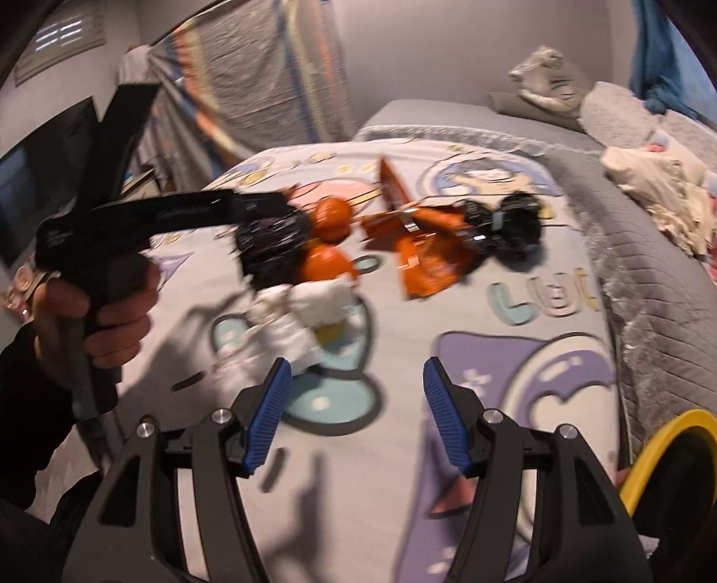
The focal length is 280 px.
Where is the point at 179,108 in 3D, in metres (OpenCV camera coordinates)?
(-1.437, -1.475, 1.494)

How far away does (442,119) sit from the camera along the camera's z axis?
3.823ft

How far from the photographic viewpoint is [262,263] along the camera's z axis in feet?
0.70

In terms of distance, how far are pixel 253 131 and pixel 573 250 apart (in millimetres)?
2033

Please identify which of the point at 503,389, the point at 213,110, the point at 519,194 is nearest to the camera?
the point at 503,389

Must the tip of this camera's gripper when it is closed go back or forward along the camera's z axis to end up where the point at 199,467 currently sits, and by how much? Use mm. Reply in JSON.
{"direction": "back", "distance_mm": 79}

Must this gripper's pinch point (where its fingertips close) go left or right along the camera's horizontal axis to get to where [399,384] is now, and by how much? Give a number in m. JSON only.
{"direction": "right", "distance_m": 0.025}

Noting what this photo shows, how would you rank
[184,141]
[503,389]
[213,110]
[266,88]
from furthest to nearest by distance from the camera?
[184,141]
[213,110]
[266,88]
[503,389]

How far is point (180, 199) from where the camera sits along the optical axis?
10.9 cm

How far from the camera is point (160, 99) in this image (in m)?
1.43

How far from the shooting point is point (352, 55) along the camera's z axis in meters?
1.52

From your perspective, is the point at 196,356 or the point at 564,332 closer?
the point at 564,332

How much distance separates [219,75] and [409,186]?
78.14 inches

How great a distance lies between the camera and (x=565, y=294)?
0.20 metres

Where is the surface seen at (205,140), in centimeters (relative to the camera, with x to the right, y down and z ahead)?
(-122.3, -120.7, 170.5)

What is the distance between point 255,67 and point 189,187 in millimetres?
1290

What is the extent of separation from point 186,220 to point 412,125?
1.29 meters

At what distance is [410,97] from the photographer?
172.0cm

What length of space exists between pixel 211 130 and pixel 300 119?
774 mm

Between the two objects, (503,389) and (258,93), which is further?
(258,93)

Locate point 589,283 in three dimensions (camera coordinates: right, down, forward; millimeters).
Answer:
(237, -8, 210)

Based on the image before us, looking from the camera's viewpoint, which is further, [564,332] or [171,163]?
[171,163]

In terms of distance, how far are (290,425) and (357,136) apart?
1.31 meters

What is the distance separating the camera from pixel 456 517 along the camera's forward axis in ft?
0.34

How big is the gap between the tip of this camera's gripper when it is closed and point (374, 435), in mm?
52

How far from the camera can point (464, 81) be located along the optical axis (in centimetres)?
150.1

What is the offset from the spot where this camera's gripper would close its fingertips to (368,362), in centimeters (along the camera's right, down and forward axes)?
(0.6, 1.2, 5.7)
